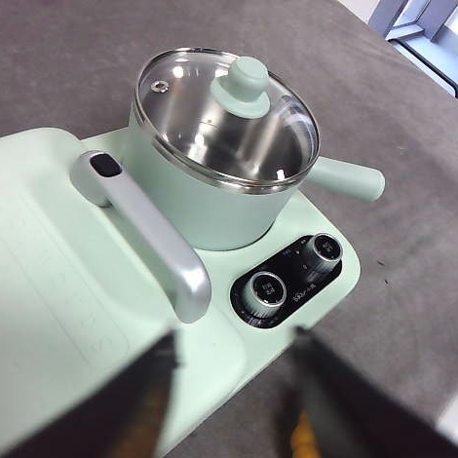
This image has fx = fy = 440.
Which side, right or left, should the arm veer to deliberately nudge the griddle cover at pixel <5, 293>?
left
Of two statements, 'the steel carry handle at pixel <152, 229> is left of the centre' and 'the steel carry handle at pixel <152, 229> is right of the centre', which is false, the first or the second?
the second
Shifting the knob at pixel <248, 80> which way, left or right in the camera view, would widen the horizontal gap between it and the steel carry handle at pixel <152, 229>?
right
